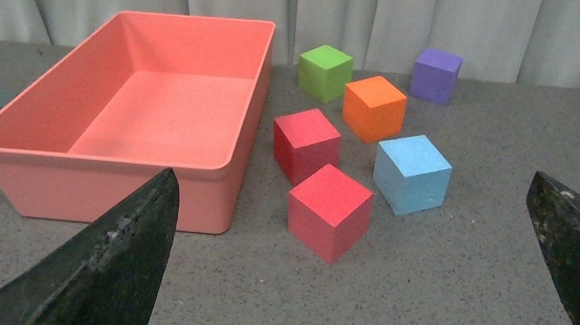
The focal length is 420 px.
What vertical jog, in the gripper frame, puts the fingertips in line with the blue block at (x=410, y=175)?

down: 20.6 cm

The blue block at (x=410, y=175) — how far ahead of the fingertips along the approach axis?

25.7 cm

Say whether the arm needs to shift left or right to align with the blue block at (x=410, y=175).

right

